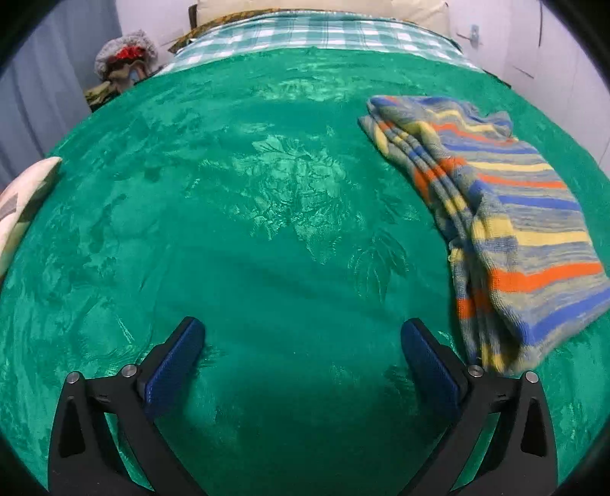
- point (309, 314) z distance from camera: 3.5 inches
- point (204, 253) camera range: 3.9 inches
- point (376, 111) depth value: 6.8 inches
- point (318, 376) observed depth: 3.3 inches
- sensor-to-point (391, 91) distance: 8.7 inches
